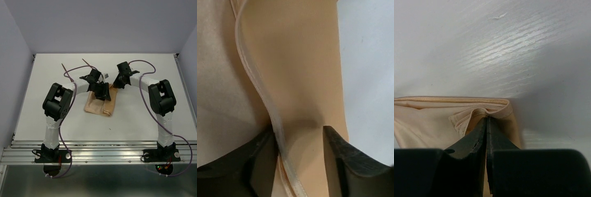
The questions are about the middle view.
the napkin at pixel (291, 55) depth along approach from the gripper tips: 0.024 metres.
